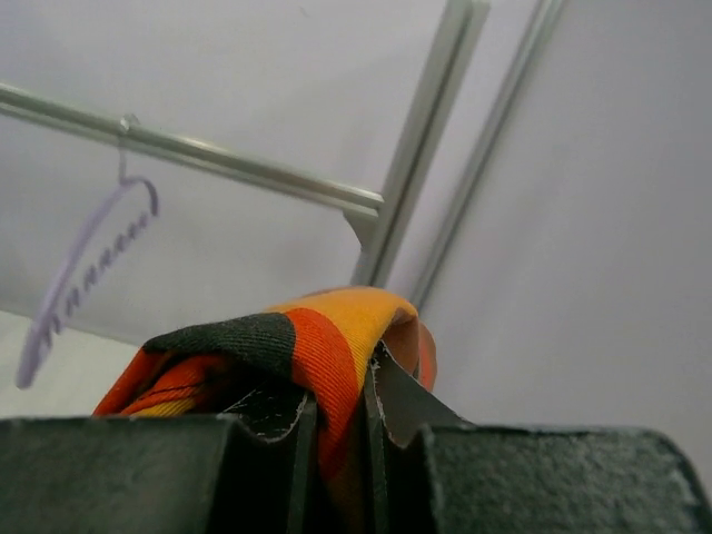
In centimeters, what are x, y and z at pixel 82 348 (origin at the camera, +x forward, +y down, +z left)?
(85.0, 15.4, 53.8)

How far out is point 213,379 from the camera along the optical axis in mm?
95

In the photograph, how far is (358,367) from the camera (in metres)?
0.10

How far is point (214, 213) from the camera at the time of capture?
0.82m

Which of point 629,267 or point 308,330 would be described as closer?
point 308,330

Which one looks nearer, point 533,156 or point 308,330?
point 308,330

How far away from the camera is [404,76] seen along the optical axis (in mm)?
581

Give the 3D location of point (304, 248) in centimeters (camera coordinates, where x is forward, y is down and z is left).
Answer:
(85.5, -4.3, 10.1)

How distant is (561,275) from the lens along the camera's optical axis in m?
0.49

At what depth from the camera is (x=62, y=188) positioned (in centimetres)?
79.0

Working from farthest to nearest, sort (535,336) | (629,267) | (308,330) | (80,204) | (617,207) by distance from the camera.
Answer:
1. (80,204)
2. (535,336)
3. (617,207)
4. (629,267)
5. (308,330)

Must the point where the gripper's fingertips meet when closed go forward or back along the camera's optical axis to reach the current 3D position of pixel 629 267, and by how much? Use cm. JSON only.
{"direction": "forward", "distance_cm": 25.3}

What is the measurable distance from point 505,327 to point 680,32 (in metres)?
0.36

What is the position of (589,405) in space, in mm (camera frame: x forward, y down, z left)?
(405, 126, -219)

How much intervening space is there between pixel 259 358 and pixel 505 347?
0.52 m

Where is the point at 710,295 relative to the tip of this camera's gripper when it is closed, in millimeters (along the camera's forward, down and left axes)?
(171, -2, -267)

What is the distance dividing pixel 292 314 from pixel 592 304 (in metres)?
0.42

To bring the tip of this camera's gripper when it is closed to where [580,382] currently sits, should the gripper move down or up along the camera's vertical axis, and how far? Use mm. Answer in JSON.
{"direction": "down", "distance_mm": 89}

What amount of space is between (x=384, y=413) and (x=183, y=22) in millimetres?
626

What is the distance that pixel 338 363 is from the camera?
93mm

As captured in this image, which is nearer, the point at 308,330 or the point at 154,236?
the point at 308,330

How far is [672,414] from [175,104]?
25.43 inches

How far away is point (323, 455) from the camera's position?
0.263 feet

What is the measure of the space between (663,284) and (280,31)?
514 mm

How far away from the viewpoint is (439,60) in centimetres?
46.1

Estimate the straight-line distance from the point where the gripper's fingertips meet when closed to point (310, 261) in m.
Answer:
0.72

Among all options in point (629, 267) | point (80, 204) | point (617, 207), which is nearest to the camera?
point (629, 267)
